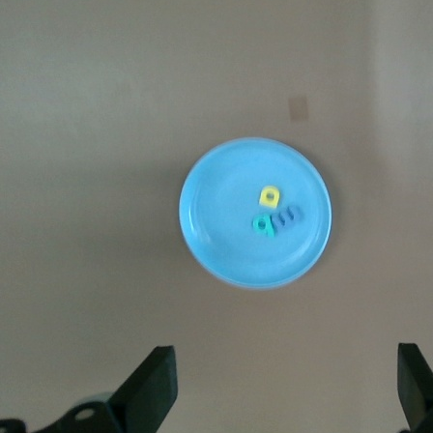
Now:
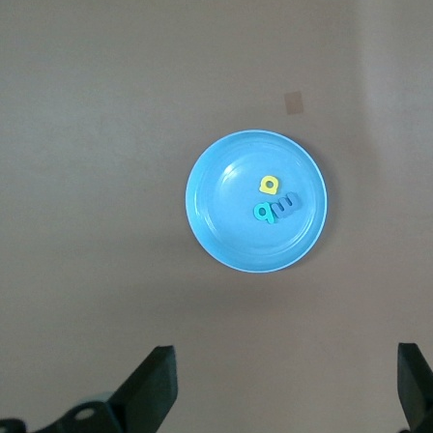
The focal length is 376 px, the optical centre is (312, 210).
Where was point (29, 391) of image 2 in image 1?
[14, 396]
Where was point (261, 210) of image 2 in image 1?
[260, 222]
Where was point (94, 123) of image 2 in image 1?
[75, 120]
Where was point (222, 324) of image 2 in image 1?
[218, 334]
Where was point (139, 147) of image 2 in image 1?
[127, 149]
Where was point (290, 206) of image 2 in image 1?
[291, 219]
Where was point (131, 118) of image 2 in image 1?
[118, 117]
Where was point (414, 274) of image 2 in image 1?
[415, 291]
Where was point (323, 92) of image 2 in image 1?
[331, 98]
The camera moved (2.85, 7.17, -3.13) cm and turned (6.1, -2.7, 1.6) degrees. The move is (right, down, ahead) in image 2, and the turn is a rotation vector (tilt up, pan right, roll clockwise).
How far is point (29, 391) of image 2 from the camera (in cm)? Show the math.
Match in image 1: (14, 396)
Lens distortion: small
Without the rotation = (14, 396) rotated by (-6.1, 2.7, -1.6) degrees = (31, 449)
Shift in y = 449 − 391 = 58 px
Pixels from centre = 449 − 210 = 239 px
Depth = (focal length × move down − pixels from centre × move ahead) / shift = (376 × 7.17 − 239 × (-3.13)) / 58 = (2695.92 − (-748.07)) / 58 = 3443.99 / 58 = 59.4 cm
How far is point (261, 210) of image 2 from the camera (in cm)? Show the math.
Match in image 1: (260, 222)
Lens distortion: small
Without the rotation = (260, 222) rotated by (-6.1, 2.7, -1.6) degrees = (278, 263)
Shift in y = 263 − 210 = 53 px
Pixels from centre = 263 − 210 = 53 px
Depth = (focal length × move down − pixels from centre × move ahead) / shift = (376 × 7.17 − 53 × (-3.13)) / 53 = (2695.92 − (-165.89)) / 53 = 2861.81 / 53 = 54.0 cm
